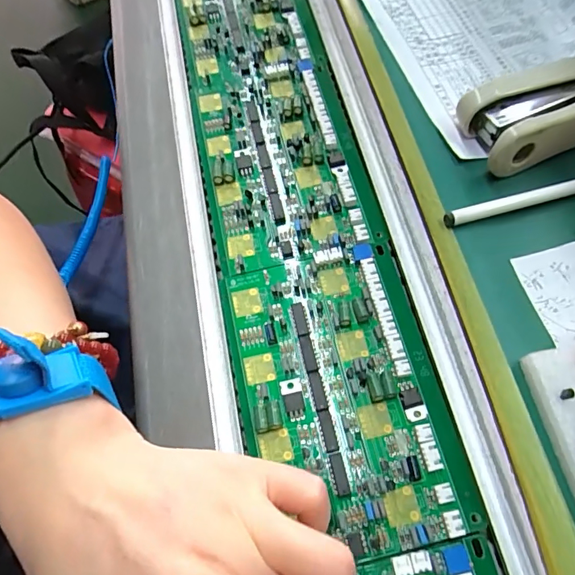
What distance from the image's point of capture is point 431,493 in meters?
0.19

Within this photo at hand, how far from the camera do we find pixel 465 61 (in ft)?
1.00

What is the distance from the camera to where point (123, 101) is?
32.4 cm

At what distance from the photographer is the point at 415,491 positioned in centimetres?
19.4

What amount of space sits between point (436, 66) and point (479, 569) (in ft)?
0.98

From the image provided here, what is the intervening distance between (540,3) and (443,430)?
1.034 feet

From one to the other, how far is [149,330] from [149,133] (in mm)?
139

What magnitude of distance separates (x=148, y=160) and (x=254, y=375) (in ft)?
0.50

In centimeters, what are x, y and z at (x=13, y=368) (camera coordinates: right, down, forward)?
(-9.9, 3.0, 17.0)

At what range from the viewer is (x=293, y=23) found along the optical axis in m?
0.35

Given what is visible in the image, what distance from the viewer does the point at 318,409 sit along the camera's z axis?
214mm

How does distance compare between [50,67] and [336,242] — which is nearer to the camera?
[336,242]

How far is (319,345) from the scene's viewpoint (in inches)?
9.15

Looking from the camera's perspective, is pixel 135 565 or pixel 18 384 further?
pixel 18 384

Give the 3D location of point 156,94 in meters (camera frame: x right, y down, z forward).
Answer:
(-0.087, -0.129, 0.320)

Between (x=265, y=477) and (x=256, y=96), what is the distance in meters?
0.26

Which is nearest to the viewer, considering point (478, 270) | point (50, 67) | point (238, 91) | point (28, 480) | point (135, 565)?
point (135, 565)

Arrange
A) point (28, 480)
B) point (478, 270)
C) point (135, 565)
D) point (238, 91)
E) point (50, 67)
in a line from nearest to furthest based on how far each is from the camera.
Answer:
point (135, 565) < point (28, 480) < point (478, 270) < point (238, 91) < point (50, 67)

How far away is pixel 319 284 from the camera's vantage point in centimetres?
25.1

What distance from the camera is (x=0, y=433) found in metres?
0.17

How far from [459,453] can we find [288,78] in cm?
27.0

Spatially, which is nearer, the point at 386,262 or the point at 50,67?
the point at 386,262

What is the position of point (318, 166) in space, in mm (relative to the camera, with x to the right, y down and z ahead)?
(21, -76, 288)
